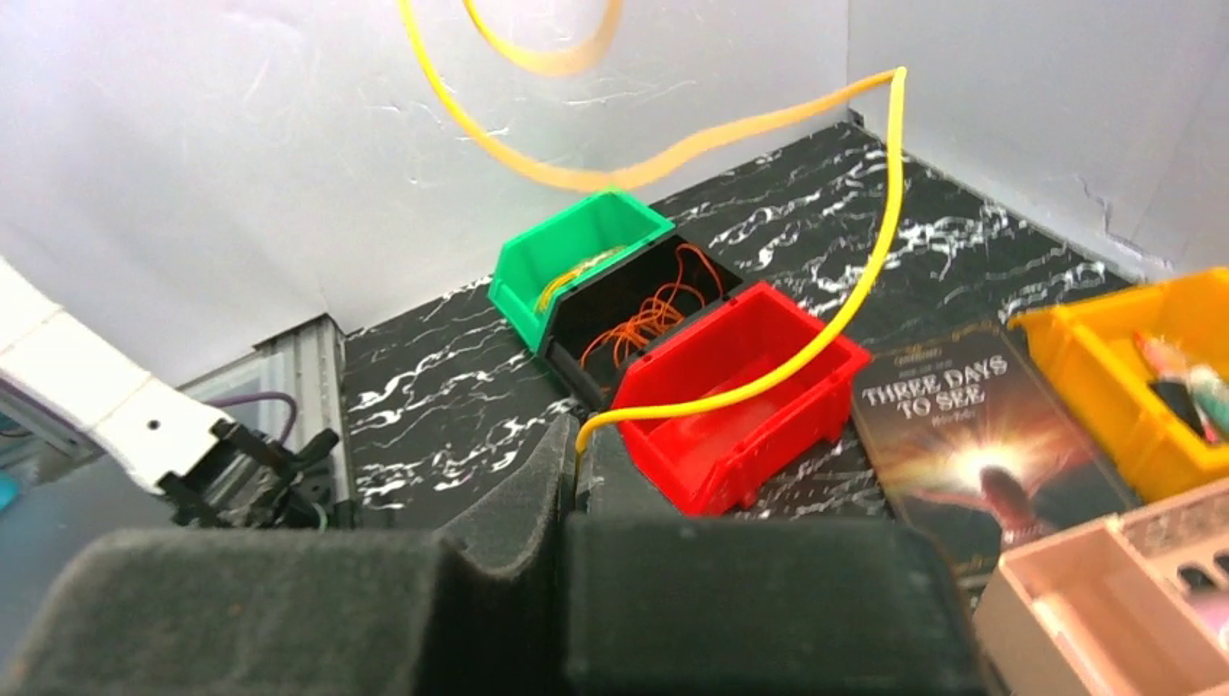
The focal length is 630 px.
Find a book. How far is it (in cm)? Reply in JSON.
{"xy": [996, 474], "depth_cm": 44.4}
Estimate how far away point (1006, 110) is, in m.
0.628
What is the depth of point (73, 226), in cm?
61.3
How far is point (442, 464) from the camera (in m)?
0.580
